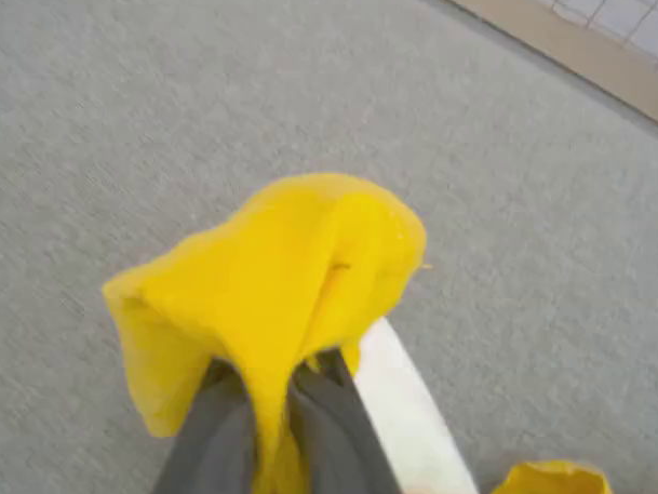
How far back from the point at <395, 48> is the point at <532, 17> along the optical axis?

About 48.5 cm

Which lies at a shorter distance from the camera: the point at <482, 493> or the point at <433, 160>?

The point at <482, 493>

Of the two, the point at <564, 123> and the point at <61, 332>, which one is farther back?

The point at <564, 123>

At what distance from the camera does the point at <540, 161> appear?

About 24.1 cm

How far do you reckon the point at <532, 17> is from the point at <61, 332>?

About 75.2 cm

